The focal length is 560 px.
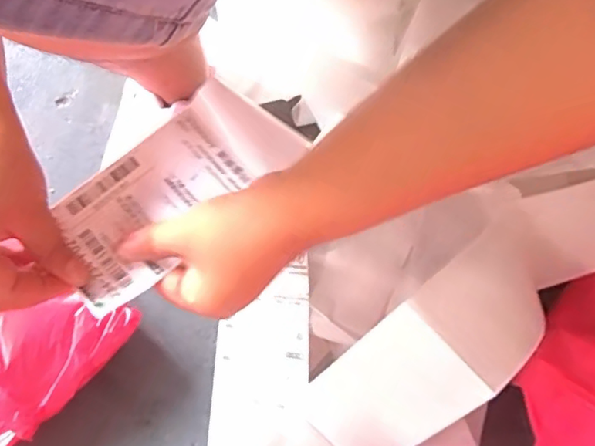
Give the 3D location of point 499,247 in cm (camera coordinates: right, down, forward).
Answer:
(13.7, 1.5, 43.3)

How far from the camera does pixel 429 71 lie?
0.258m

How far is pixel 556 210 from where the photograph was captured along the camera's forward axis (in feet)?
1.468

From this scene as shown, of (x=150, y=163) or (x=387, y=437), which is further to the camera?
(x=387, y=437)

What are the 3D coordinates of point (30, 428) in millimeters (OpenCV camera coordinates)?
(-198, 153, 395)

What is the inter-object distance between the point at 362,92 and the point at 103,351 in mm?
303

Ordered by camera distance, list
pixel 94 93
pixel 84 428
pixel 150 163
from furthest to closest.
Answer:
pixel 94 93
pixel 84 428
pixel 150 163

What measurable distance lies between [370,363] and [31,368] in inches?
9.73

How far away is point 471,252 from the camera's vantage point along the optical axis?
1.399 feet

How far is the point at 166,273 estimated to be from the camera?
12.39 inches

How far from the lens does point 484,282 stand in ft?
1.377

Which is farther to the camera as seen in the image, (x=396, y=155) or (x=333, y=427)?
(x=333, y=427)

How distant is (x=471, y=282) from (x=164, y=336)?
0.237 meters

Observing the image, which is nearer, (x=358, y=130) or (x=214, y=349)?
(x=358, y=130)

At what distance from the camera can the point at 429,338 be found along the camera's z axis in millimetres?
404

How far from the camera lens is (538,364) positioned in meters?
0.418

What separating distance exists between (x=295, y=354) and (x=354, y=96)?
0.733ft

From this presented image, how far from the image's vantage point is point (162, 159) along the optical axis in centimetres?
33.6

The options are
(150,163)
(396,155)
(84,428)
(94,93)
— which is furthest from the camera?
(94,93)

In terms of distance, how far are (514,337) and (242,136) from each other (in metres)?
0.224

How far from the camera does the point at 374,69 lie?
0.494 m

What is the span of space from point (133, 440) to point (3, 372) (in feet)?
0.394

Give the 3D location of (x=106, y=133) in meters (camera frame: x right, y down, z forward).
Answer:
(-0.181, -0.085, 0.501)
